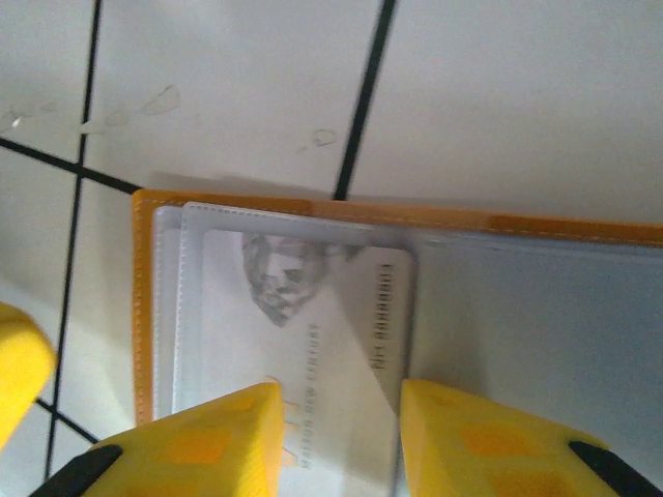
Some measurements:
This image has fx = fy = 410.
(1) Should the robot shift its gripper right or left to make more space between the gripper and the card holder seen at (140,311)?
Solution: right
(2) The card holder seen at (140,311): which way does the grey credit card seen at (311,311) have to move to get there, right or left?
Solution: left
